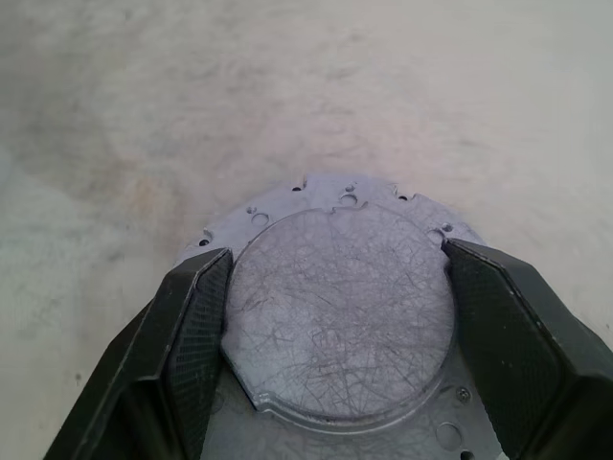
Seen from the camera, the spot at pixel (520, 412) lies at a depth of 6.6 cm.
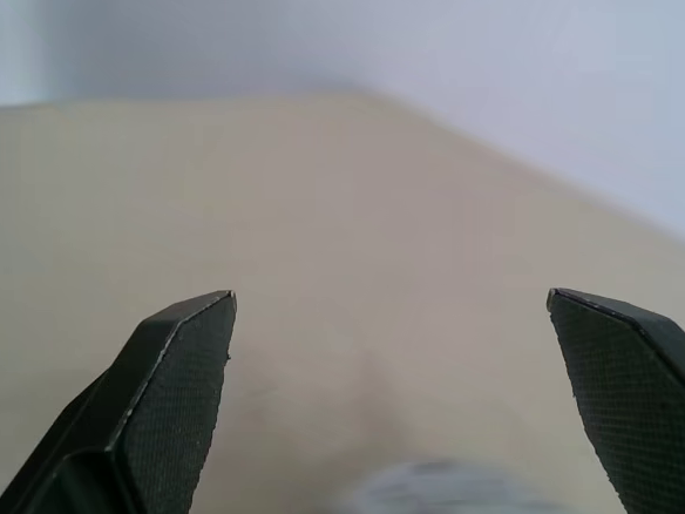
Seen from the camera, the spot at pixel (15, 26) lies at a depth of 83.9 cm.
